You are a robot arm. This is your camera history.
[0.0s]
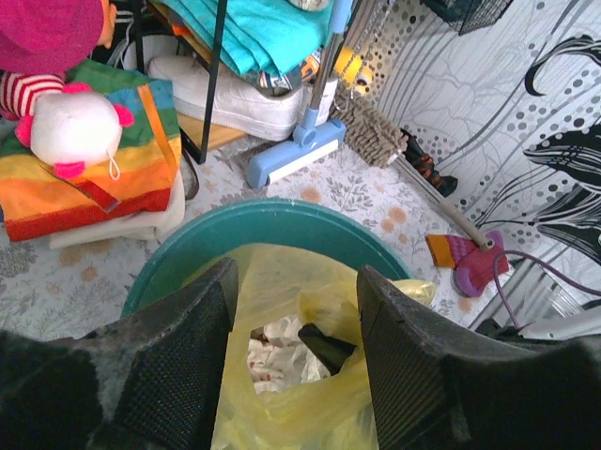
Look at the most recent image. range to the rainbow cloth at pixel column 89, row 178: 0.529 m
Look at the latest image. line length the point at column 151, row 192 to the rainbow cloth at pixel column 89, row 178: 0.090 m
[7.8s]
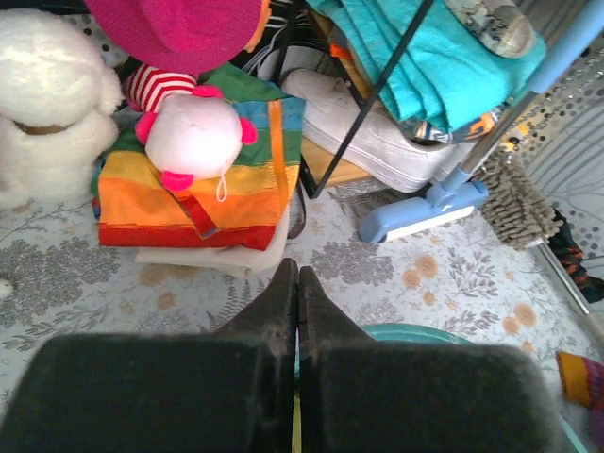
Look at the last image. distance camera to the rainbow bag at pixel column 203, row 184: 0.488 m
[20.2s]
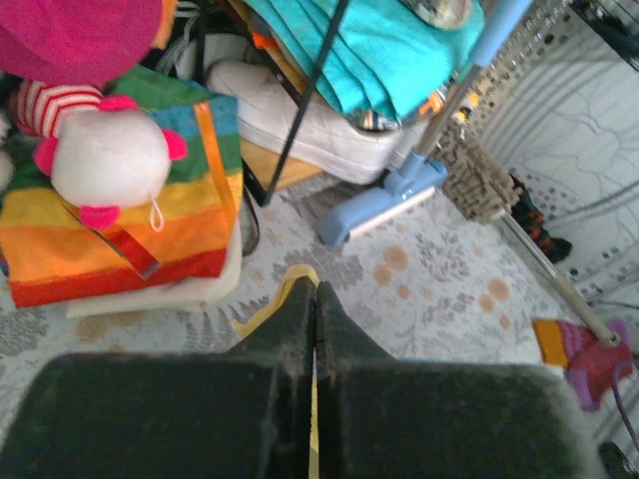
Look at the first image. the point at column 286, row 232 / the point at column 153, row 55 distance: 0.515 m
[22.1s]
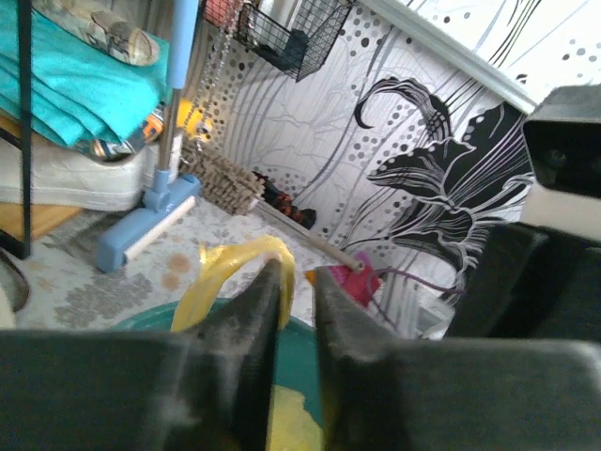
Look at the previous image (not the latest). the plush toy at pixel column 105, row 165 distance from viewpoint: 0.387 m
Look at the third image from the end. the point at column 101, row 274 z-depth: 0.448 m
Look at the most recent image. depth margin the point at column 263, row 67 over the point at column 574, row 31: 0.213 m
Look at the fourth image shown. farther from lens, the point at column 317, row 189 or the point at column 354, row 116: The point at column 317, row 189
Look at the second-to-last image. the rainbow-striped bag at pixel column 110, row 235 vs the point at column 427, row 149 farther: The point at column 427, row 149
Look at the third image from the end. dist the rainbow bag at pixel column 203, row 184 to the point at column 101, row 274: 0.168 m
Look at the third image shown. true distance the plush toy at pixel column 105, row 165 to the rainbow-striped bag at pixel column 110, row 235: 0.076 m
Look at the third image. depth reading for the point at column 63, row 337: 0.404 m
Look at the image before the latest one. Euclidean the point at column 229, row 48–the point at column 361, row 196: 0.310 m
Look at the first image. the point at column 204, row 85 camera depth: 0.638 m
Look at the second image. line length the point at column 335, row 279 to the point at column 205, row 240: 0.196 m
